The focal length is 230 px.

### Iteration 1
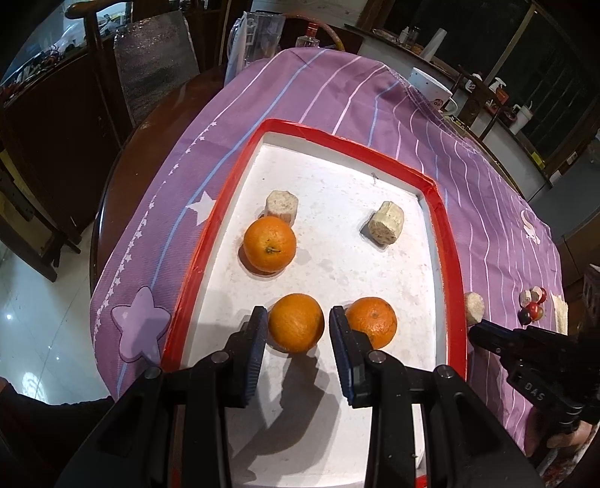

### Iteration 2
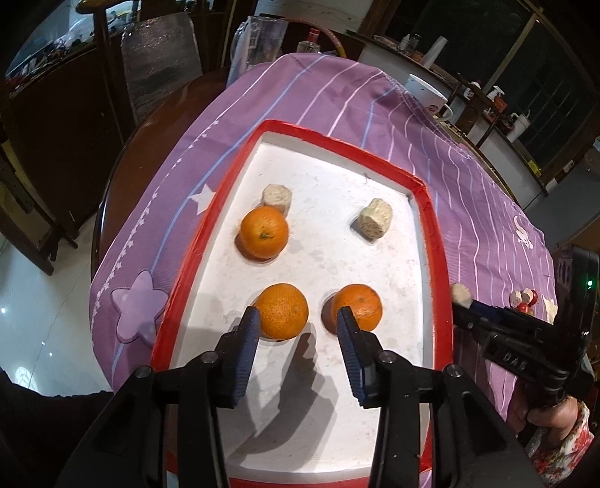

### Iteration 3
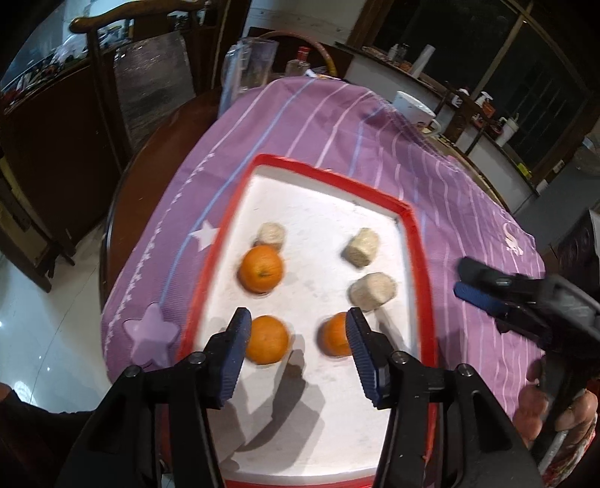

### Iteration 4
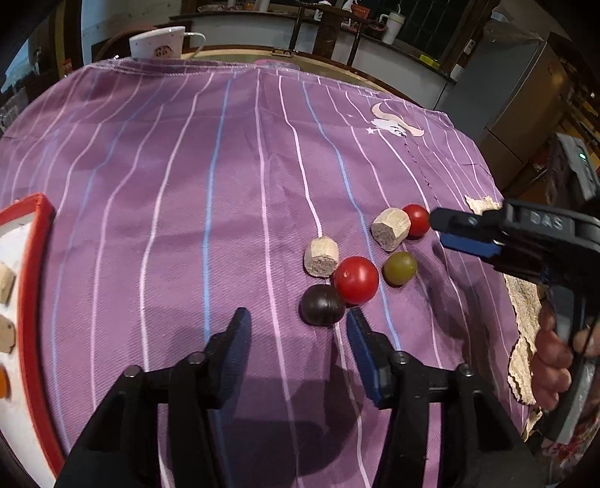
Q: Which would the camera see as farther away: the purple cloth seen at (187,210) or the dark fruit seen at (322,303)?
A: The purple cloth
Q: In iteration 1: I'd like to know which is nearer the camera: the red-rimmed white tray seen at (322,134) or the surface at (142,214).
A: The surface at (142,214)
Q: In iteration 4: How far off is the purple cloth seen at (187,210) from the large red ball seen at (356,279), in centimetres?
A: 13.2 cm
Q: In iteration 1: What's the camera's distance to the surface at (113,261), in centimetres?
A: 15.0 cm
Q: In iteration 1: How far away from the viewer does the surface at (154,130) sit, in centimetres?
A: 23.6 cm
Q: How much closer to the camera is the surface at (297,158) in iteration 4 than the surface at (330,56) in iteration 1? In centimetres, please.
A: 4.9 cm
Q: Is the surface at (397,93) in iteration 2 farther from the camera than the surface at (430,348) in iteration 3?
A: Yes
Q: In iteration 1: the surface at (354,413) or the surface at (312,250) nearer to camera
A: The surface at (354,413)
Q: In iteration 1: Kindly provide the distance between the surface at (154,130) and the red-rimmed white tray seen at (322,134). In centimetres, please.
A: 22.8 cm
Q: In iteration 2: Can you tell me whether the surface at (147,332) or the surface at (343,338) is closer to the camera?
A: The surface at (343,338)
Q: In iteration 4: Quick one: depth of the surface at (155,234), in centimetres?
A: 14.4 cm
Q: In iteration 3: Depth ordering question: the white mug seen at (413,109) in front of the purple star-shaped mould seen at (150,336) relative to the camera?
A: No
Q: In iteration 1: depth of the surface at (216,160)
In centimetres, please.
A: 19.3 cm
